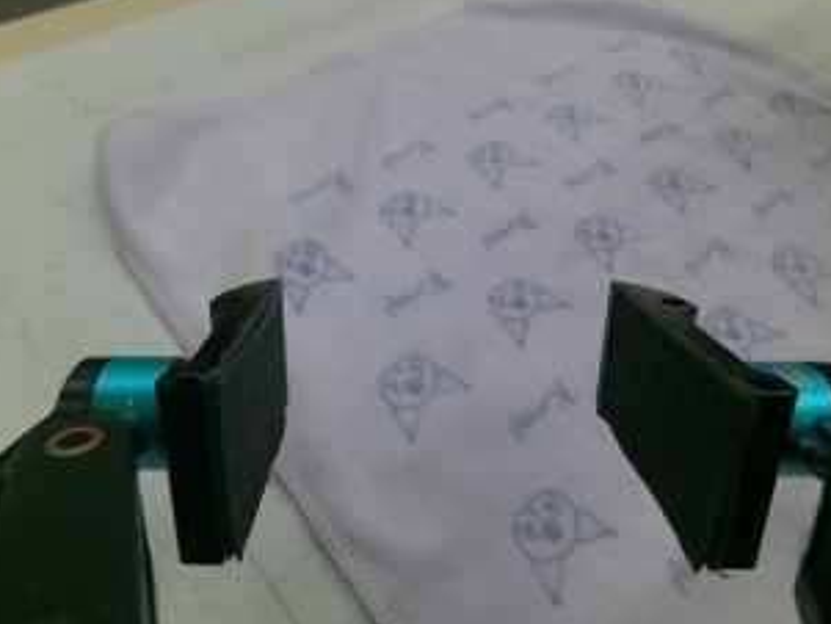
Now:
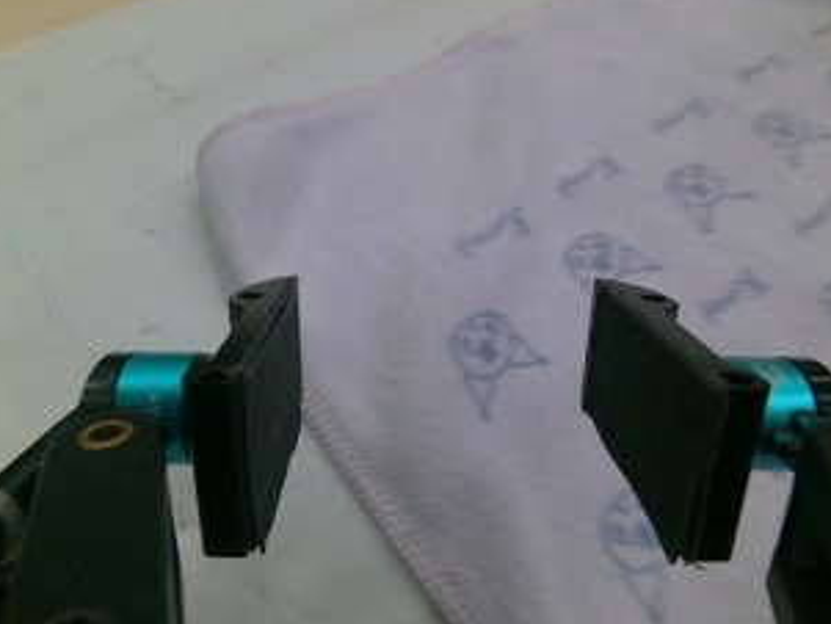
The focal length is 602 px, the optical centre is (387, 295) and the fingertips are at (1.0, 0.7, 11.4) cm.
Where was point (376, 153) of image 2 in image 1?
[241, 141]
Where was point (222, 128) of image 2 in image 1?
[114, 122]
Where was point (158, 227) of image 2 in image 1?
[65, 199]
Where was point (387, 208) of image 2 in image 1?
[245, 178]
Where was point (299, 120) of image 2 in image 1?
[179, 118]
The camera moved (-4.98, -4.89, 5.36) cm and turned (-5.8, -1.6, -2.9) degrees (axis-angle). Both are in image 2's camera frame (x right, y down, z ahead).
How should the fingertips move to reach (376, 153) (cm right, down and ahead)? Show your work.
Same point in image 1: (241, 141)
Lens distortion: small
Corrected for the turn = (241, 141) rotated by (5.8, 1.6, 2.9) degrees = (264, 68)
Parallax in x = 264 - 376 = -112 px
Pixels from centre = 264 - 387 = -123 px
Depth = (focal length * move right - pixels from centre * move ahead) / parallax = (602 * (-4.98) - (-123) * 5.36) / (-112) = (-2997.96 - (-659.28)) / (-112) = -2338.68 / (-112) = 20.9 cm
Right of the camera = (x - centre x) * depth / focal length = (376 - 387) * 20.9 / 602 = -0.4 cm
Down from the camera = (y - centre y) * depth / focal length = (153 - 295) * 20.9 / 602 = -4.9 cm
From the fingertips = (right, down, depth) - fingertips = (-0.4, -4.9, 20.9) - (1.0, 0.7, 11.4) = (-1.4, -5.6, 9.5) cm
Is that point where the fingertips would close? no
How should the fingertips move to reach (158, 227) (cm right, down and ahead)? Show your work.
Same point in image 1: (65, 199)
Lens distortion: small
Corrected for the turn = (65, 199) rotated by (5.8, 1.6, 2.9) degrees = (86, 121)
Parallax in y = 121 - 227 = -106 px
Pixels from centre = 121 - 295 = -174 px
Depth = (focal length * move down - pixels from centre * move ahead) / parallax = (602 * (-4.89) - (-174) * 5.36) / (-106) = (-2943.78 - (-932.64)) / (-106) = -2011.14 / (-106) = 19.0 cm
Right of the camera = (x - centre x) * depth / focal length = (158 - 387) * 19.0 / 602 = -7.2 cm
Down from the camera = (y - centre y) * depth / focal length = (227 - 295) * 19.0 / 602 = -2.1 cm
From the fingertips = (right, down, depth) - fingertips = (-7.2, -2.1, 19.0) - (1.0, 0.7, 11.4) = (-8.2, -2.8, 7.6) cm
Is that point where the fingertips would close? no
